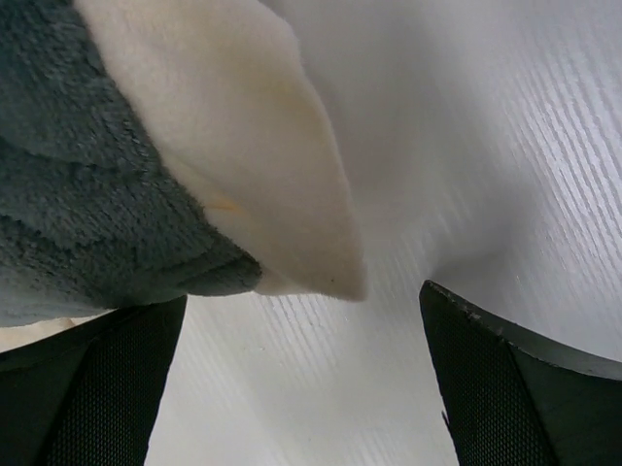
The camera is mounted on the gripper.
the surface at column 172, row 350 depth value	13.3 centimetres
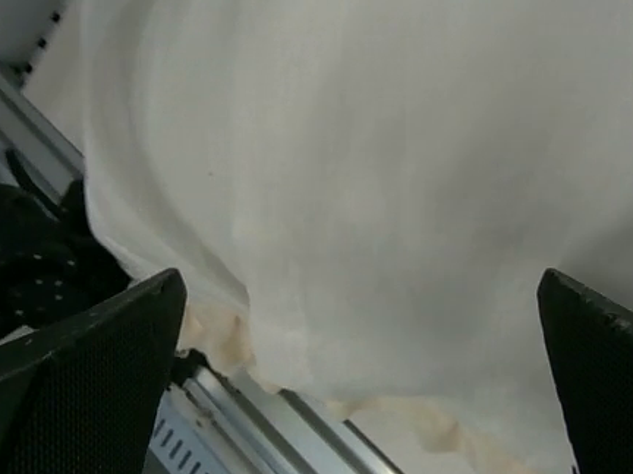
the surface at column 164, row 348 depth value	14.2 centimetres
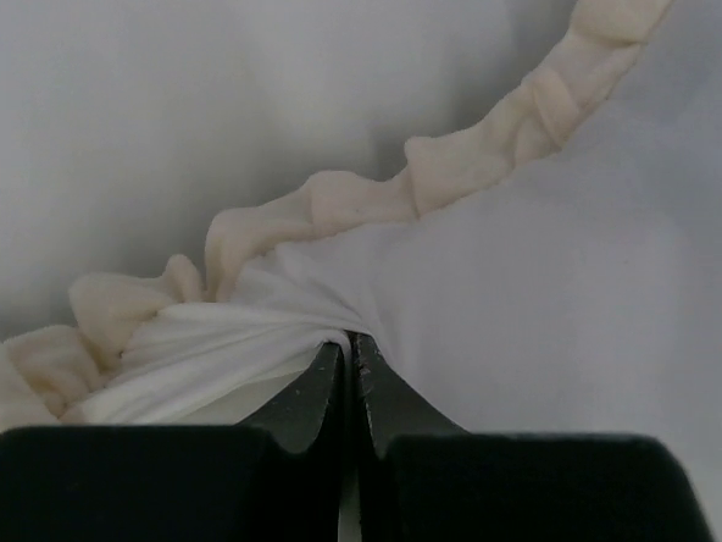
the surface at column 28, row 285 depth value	29.3 centimetres
